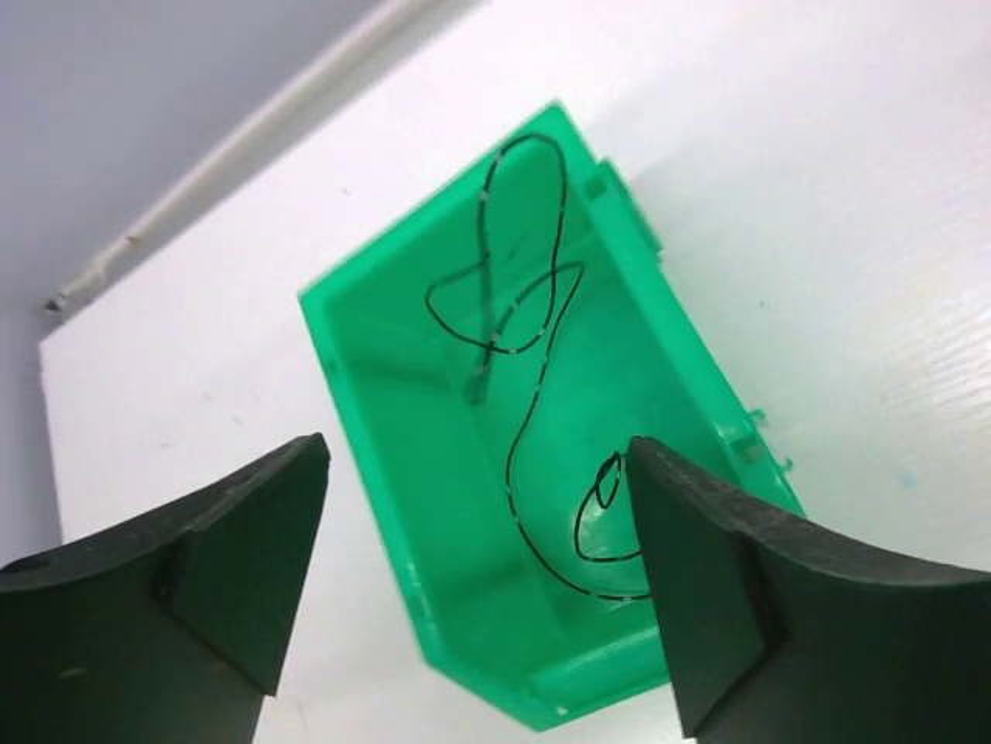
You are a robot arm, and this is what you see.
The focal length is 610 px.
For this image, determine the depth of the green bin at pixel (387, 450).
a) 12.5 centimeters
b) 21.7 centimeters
b

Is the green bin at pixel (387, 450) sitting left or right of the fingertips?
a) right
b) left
b

